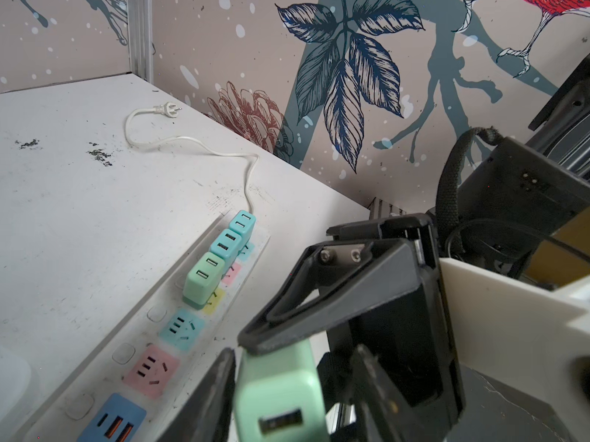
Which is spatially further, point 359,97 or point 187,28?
point 187,28

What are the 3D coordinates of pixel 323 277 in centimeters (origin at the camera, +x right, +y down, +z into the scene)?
(1.6, 3.0, 14.2)

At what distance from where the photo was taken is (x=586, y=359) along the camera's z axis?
76 mm

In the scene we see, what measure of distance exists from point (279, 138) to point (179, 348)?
534mm

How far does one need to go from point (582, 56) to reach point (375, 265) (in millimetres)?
592

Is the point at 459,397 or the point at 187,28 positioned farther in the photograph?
the point at 187,28

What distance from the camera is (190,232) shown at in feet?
1.263

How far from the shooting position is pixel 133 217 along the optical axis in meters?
0.365

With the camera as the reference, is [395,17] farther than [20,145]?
Yes

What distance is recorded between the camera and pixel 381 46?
0.476 meters

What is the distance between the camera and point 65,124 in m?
0.436

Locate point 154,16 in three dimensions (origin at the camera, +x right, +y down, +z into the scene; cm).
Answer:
(-34.9, -47.5, 60.3)

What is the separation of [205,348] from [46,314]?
0.163 m

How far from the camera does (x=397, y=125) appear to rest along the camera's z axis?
54.8 cm

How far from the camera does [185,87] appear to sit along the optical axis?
0.681 metres

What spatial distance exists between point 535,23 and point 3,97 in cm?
90.8

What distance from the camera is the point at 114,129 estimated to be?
47.4 centimetres

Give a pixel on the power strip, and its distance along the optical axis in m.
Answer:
(140, 332), 0.248 m
